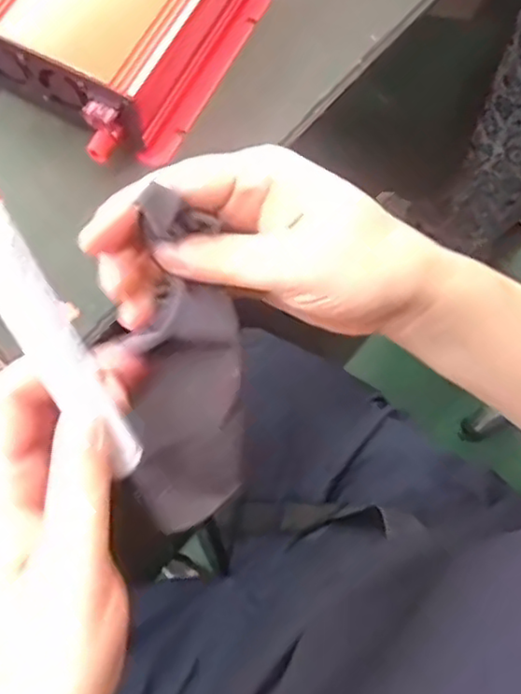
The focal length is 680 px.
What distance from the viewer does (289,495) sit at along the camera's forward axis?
0.53 meters

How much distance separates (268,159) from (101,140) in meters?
0.19

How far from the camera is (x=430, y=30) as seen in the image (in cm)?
142.2

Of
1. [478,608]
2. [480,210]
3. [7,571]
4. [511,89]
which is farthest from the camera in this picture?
[480,210]

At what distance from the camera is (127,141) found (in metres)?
0.42

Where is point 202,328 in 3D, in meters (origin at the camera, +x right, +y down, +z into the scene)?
(-0.023, -0.007, 0.262)

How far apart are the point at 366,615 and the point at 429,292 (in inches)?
5.65

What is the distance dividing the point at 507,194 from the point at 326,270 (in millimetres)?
730

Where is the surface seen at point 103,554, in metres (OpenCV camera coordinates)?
(-0.050, 0.065, 0.213)

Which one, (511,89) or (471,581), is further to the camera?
(511,89)

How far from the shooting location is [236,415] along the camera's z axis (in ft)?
0.94

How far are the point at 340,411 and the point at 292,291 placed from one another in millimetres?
277

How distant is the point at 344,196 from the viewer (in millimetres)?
269

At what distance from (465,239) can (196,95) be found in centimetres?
70.4

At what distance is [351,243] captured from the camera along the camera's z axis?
26.2 centimetres

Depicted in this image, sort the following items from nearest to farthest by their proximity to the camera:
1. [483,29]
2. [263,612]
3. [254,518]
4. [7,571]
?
[7,571], [263,612], [254,518], [483,29]

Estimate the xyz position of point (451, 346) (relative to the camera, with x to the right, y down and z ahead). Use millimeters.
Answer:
(86, -1, 313)

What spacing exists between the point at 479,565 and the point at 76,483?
0.518 ft

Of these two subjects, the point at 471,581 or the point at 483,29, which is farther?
the point at 483,29

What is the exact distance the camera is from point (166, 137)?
44.4 cm

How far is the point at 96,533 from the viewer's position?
8.37 inches

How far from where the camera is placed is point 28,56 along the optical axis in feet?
1.28

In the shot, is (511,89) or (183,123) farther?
(511,89)
